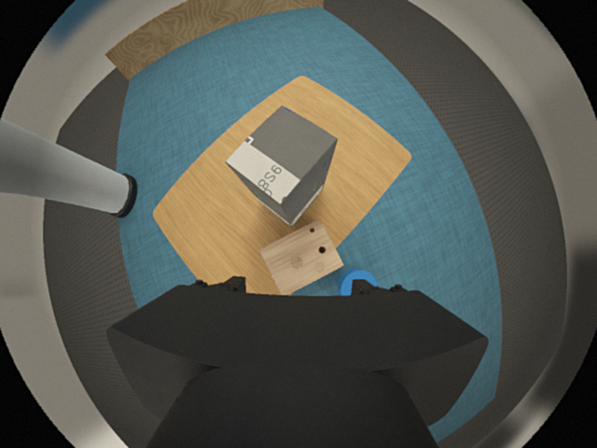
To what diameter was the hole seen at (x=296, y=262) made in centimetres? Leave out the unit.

1.5

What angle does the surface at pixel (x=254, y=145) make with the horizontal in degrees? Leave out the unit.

0

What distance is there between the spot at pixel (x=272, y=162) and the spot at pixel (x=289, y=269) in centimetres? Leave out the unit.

14.4

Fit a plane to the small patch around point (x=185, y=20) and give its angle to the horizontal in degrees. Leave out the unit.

90

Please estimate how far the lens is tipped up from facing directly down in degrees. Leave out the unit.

8

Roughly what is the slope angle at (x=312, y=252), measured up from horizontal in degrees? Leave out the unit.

0

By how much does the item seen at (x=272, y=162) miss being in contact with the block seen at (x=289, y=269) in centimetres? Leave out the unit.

0.8

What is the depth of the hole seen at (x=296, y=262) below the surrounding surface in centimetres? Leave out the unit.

0.5

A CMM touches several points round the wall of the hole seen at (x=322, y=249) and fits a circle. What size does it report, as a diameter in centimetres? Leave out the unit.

0.9

